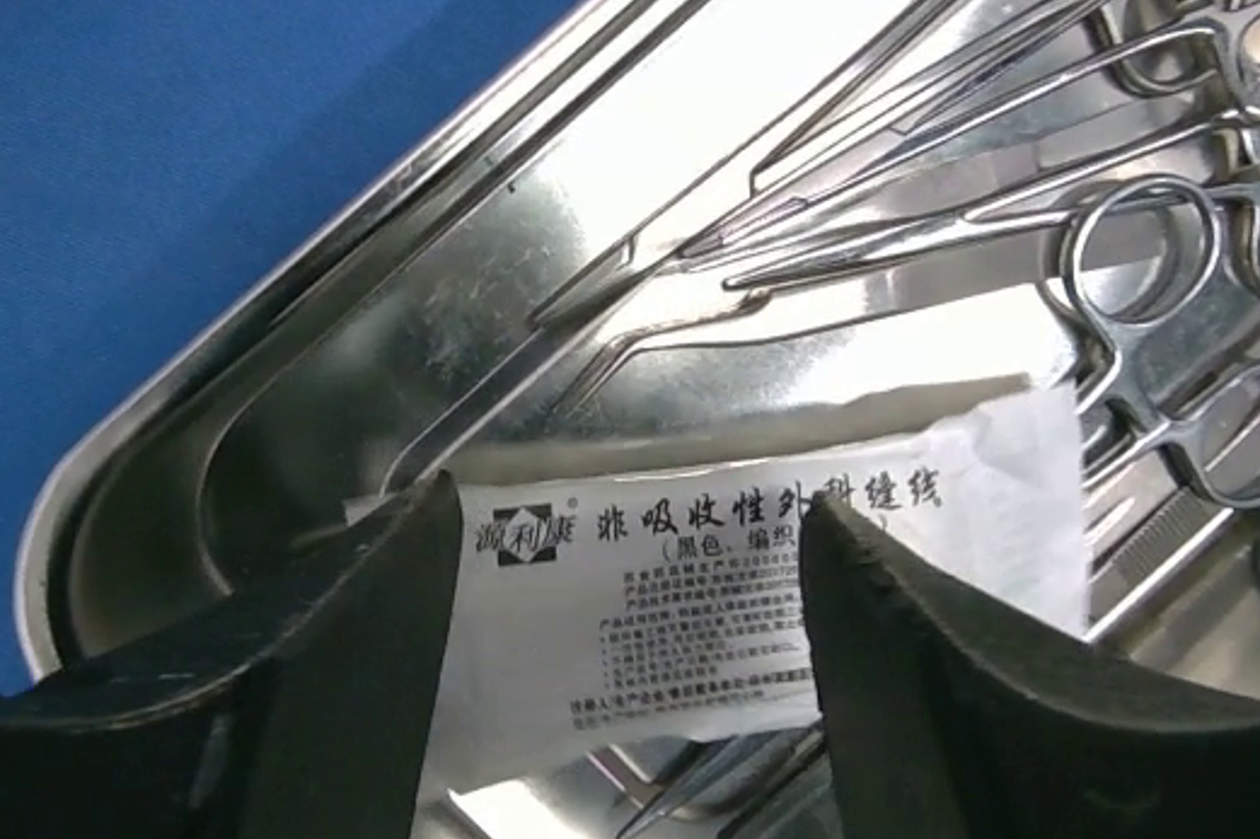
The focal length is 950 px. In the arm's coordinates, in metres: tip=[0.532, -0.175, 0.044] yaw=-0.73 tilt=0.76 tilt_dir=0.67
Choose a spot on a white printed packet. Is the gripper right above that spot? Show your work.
White printed packet: pixel (630, 610)
Where the gripper would land: (617, 498)
Offset right in the picture ≈ 0.002 m
Offset up in the picture ≈ -0.019 m
Picture right, in the arm's axes = (cos(yaw), sin(yaw)) = (cos(-0.73), sin(-0.73)) = (0.745, -0.667)
Picture up, in the arm's axes = (-sin(yaw), cos(yaw)) = (0.667, 0.745)
Move = offset right * picture right + offset up * picture up = 0.002 * (0.745, -0.667) + (-0.019) * (0.667, 0.745) = (-0.011, -0.015) m
Goal = tip + move = (0.532, -0.175) + (-0.011, -0.015) = (0.521, -0.190) m
Length of the move = sqrt((-0.011)^2 + (-0.015)^2) = 0.019 m
Lined up (within 0.02 m)? 0.019 < 0.02, so yes
